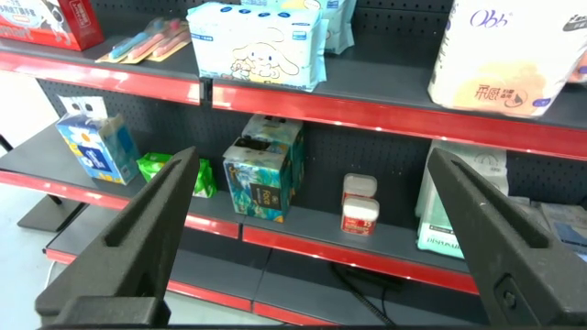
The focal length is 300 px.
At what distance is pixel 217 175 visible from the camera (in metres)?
0.88

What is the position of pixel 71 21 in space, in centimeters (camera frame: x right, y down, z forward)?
(-41.6, -28.2, 55.8)

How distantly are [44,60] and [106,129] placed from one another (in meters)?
0.21

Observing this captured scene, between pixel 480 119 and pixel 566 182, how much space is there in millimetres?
556

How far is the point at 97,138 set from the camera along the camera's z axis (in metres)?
0.74

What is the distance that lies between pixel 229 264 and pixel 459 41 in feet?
3.06

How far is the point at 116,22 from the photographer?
701 mm

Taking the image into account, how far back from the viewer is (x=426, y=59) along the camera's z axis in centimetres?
56.0

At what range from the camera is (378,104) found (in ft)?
1.48

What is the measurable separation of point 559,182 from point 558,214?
81 millimetres

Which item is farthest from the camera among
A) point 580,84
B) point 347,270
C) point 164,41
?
point 347,270

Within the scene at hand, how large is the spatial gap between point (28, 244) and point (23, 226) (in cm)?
10.1

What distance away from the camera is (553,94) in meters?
0.40

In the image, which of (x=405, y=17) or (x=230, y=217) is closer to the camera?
(x=405, y=17)

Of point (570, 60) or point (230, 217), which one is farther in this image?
point (230, 217)

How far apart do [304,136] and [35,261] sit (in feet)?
4.05

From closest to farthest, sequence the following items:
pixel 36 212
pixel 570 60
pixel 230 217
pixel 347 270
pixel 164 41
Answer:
pixel 570 60 → pixel 164 41 → pixel 230 217 → pixel 347 270 → pixel 36 212

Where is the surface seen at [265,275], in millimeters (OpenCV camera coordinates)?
(-92, 357, 1024)

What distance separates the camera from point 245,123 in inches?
34.41

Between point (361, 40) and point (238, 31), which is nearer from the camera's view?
point (238, 31)

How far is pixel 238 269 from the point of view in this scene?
1.03 metres

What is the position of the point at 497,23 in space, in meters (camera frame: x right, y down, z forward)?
(0.248, -0.179, 0.358)

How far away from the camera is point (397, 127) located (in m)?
0.46
